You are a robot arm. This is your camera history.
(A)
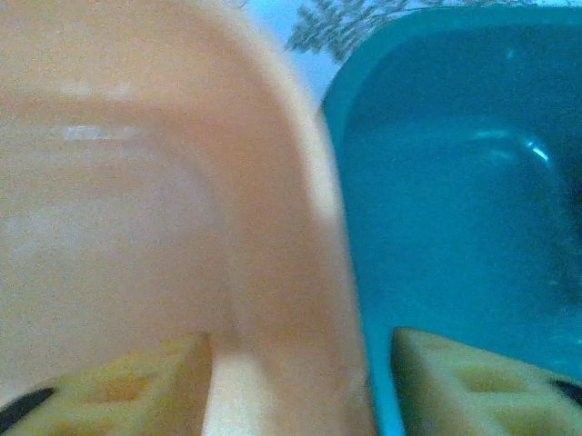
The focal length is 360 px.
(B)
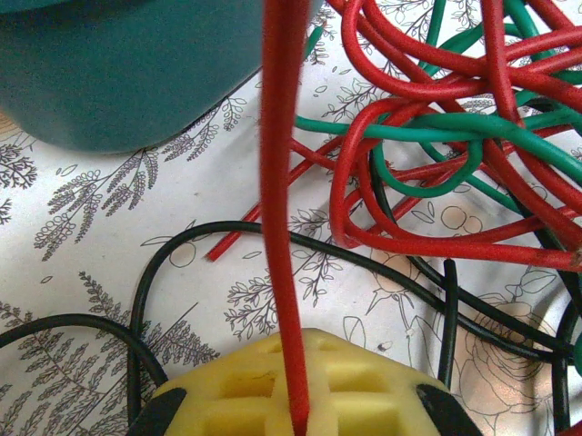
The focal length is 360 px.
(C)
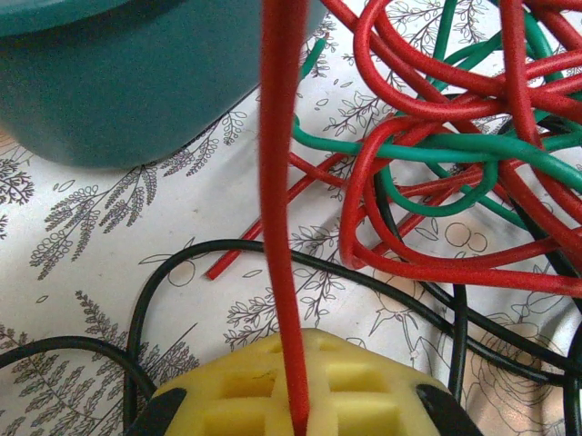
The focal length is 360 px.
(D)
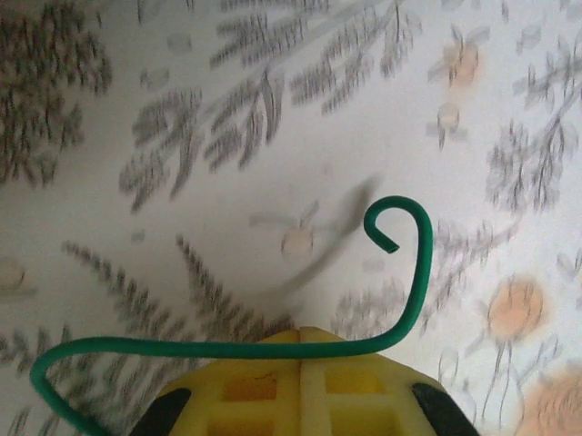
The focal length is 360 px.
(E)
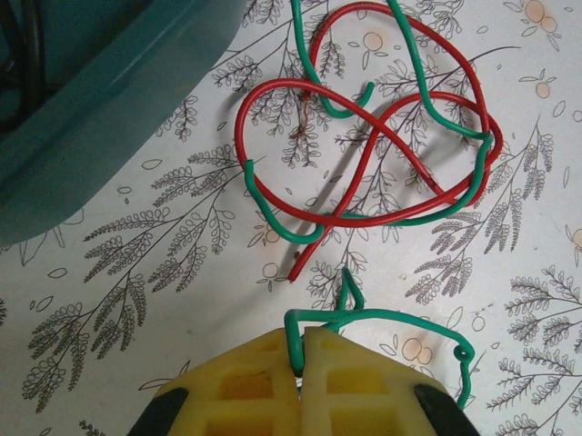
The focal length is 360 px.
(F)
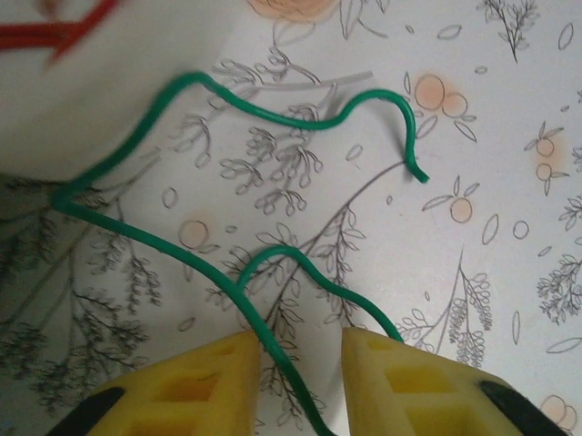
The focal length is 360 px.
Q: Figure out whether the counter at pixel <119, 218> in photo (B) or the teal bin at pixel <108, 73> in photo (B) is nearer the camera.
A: teal bin
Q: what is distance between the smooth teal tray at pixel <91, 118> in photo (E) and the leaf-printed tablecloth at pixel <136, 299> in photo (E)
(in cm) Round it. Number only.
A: 8
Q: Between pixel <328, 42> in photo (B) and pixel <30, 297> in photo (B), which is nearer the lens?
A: pixel <30, 297> in photo (B)
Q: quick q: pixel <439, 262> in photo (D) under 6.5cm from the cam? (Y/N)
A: N.
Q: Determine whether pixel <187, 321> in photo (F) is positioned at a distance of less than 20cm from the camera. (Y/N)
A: Y.
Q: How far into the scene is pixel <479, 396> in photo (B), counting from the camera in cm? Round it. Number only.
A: 9
